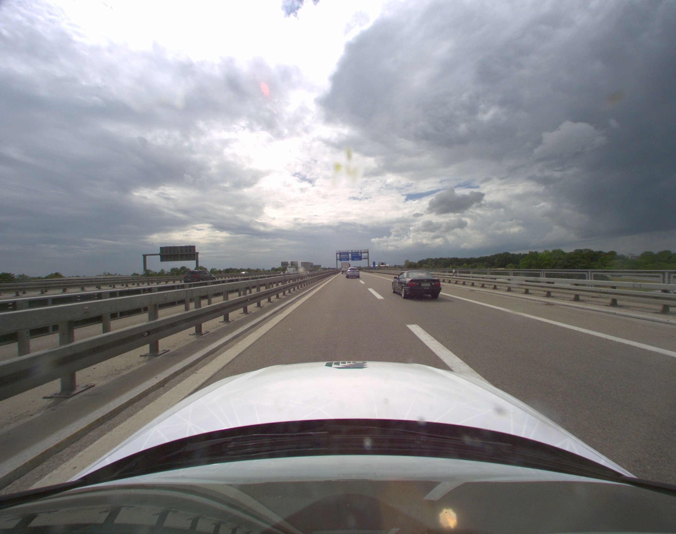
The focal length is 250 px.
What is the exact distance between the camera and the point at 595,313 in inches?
303

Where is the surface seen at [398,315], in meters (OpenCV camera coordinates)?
(1.72, 1.51, 7.78)

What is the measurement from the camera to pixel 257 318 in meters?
7.43

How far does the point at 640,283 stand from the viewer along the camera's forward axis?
7.57 meters

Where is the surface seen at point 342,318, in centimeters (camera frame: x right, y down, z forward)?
(0, 155, 753)

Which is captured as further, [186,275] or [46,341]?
[186,275]

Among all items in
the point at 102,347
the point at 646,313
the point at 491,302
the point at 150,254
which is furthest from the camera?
the point at 150,254

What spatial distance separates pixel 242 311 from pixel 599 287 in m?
13.5

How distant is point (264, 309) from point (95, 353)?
19.2ft

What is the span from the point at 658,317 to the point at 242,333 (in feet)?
34.8

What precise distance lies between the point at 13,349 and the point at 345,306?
27.2 ft

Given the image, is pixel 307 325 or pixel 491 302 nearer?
pixel 307 325

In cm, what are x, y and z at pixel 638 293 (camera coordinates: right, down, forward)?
(875, 83, 749)

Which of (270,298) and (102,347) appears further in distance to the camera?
(270,298)

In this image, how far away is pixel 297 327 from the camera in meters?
6.64

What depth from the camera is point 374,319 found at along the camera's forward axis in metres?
7.26

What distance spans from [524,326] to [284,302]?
8.26m

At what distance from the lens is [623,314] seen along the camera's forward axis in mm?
7335

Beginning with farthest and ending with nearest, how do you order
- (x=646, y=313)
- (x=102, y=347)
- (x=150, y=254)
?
(x=150, y=254) → (x=646, y=313) → (x=102, y=347)

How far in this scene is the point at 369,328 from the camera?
6267mm

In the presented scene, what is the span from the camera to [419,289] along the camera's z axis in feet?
35.0

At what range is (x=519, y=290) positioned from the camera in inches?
533

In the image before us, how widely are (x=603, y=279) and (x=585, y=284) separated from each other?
211 cm
